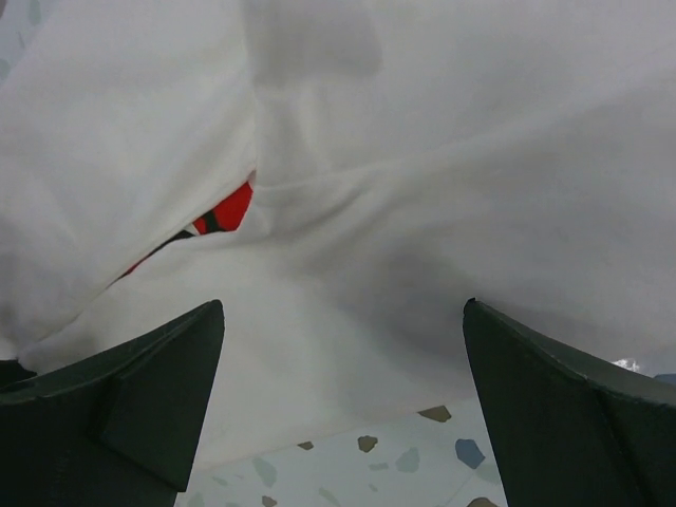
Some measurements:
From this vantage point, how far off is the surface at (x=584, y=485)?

Approximately 7 centimetres.

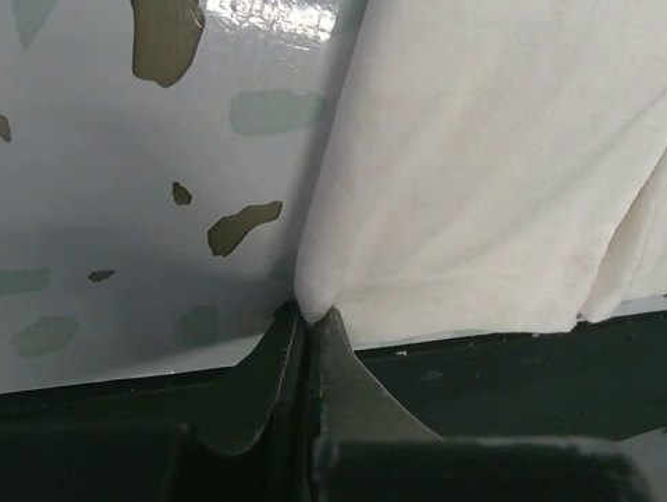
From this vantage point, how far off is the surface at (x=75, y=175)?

Approximately 10 centimetres.

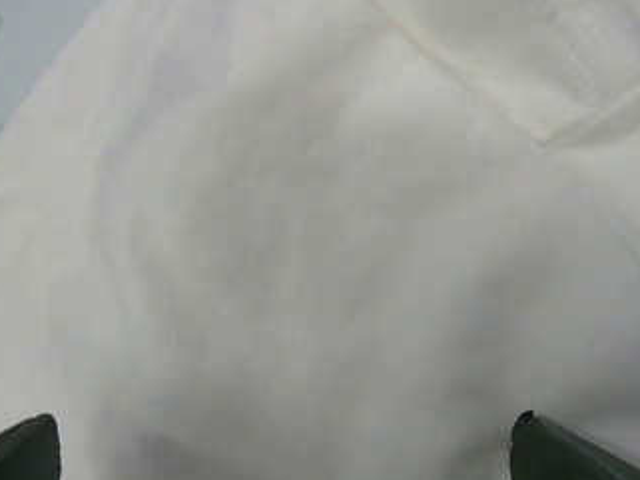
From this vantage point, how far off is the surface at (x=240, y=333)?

Approximately 18 centimetres.

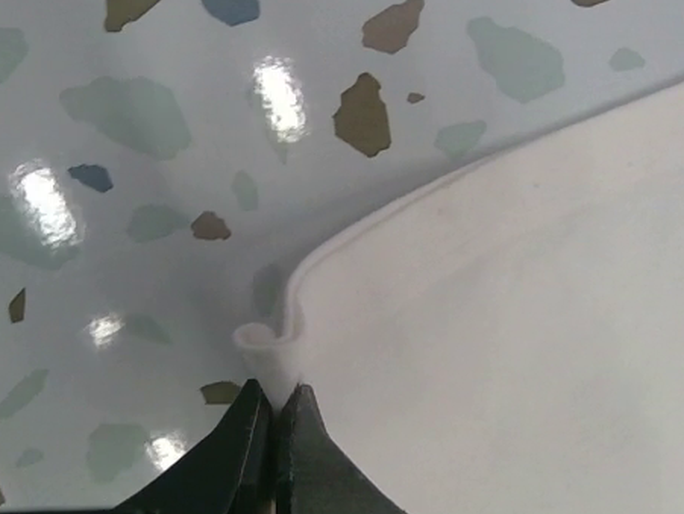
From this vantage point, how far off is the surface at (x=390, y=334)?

Approximately 18 centimetres.

